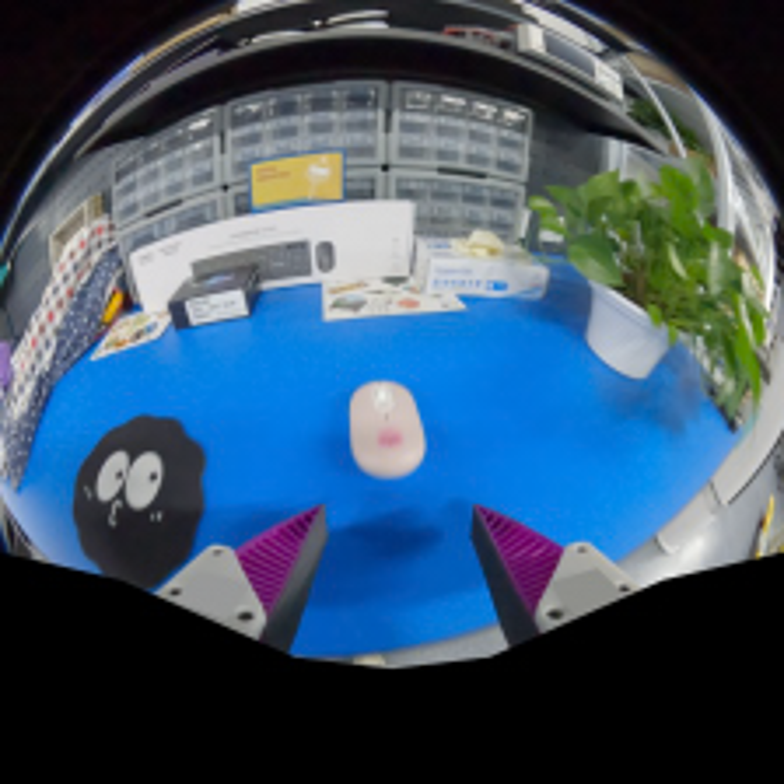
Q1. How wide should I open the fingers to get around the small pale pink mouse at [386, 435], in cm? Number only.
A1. 5.5

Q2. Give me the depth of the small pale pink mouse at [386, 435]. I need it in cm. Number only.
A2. 22.7

